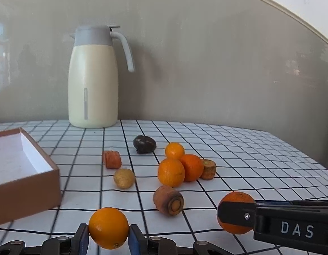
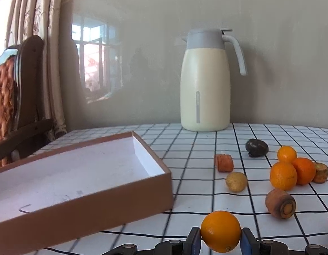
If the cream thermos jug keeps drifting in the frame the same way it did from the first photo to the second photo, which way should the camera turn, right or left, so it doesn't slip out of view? right
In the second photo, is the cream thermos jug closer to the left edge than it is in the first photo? no
